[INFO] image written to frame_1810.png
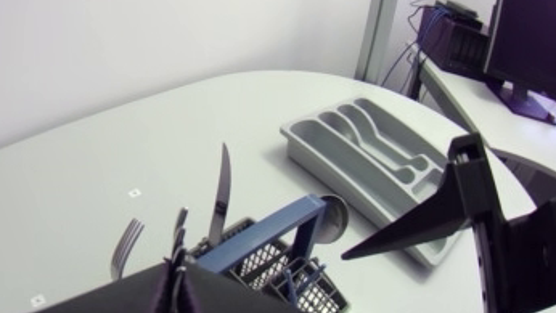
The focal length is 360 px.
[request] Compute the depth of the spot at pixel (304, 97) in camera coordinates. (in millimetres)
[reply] The depth of the spot at pixel (304, 97) is 897 mm.
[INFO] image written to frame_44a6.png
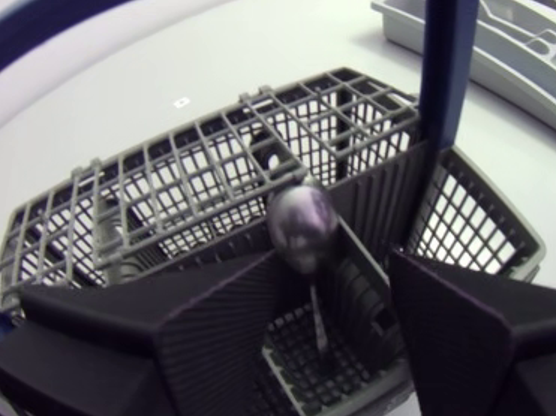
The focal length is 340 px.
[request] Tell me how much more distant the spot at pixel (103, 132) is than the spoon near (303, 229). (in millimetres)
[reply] The spot at pixel (103, 132) is more remote from the camera than the spoon near (303, 229) by 253 mm.
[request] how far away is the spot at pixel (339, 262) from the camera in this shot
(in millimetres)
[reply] The camera sees the spot at pixel (339, 262) at a depth of 138 mm.
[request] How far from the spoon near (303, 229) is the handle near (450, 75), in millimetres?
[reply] In the real scene, the handle near (450, 75) and the spoon near (303, 229) are separated by 78 mm, point to point.
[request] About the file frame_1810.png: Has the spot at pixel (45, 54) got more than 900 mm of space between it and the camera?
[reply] No.
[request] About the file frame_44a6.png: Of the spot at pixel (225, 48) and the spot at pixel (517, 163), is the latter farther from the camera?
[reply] No.
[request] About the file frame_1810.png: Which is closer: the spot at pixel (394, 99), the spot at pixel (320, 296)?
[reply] Out of the spot at pixel (394, 99) and the spot at pixel (320, 296), closest to the camera is the spot at pixel (320, 296).
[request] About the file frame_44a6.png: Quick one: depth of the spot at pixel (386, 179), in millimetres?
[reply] The spot at pixel (386, 179) has a depth from the camera of 144 mm.
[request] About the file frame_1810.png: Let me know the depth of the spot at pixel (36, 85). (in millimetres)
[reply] The spot at pixel (36, 85) appears at a camera distance of 578 mm.
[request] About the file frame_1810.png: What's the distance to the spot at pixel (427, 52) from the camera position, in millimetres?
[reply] The camera is separated from the spot at pixel (427, 52) by 1389 mm.
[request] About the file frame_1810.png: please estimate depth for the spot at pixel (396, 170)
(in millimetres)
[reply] The spot at pixel (396, 170) has a depth from the camera of 673 mm.
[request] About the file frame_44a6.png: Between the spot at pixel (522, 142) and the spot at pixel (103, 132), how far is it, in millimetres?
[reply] The actual distance between the spot at pixel (103, 132) and the spot at pixel (522, 142) is close to 481 mm.
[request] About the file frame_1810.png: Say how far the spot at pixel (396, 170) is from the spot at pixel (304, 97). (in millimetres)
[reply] From the spot at pixel (396, 170) to the spot at pixel (304, 97) it is 323 mm.
